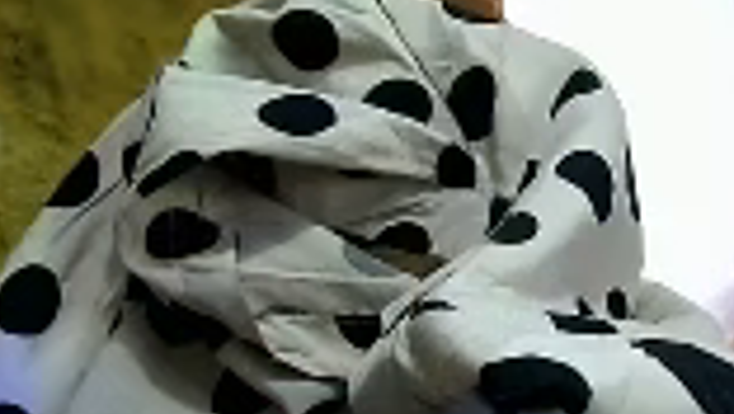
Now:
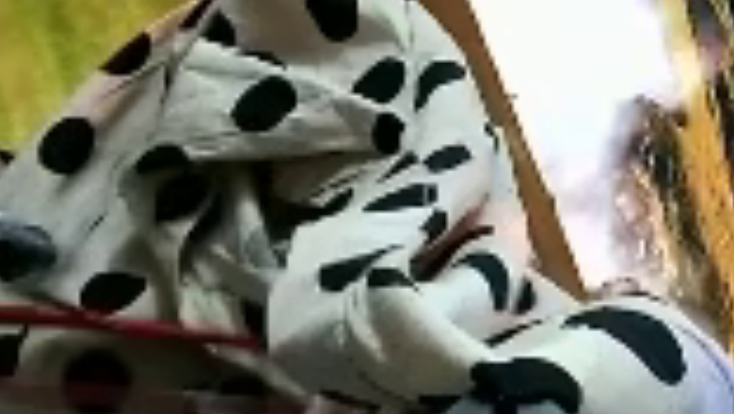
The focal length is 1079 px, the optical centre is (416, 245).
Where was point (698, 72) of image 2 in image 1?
out of view
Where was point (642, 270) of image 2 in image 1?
out of view
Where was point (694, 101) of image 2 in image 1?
out of view
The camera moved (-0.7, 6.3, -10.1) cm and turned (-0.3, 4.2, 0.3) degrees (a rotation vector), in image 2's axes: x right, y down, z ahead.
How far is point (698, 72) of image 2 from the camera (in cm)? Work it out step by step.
Match in image 1: out of view, so can't triangulate
Estimated depth ≈ 53.3 cm
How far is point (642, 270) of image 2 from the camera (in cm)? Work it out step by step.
Match in image 1: out of view, so can't triangulate
Estimated depth ≈ 50.3 cm
